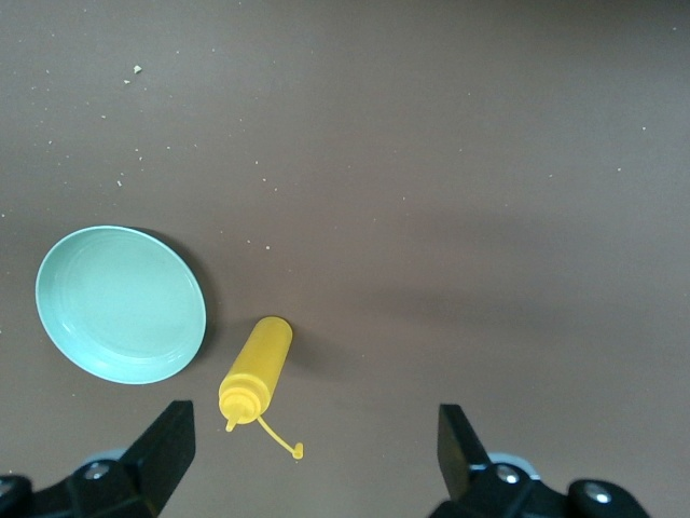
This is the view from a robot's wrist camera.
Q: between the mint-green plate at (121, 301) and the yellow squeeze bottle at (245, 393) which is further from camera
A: The mint-green plate is deeper.
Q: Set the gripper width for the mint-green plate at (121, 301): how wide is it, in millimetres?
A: I'd say 197 mm.
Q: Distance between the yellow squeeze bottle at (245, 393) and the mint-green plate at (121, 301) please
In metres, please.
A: Roughly 0.237 m.
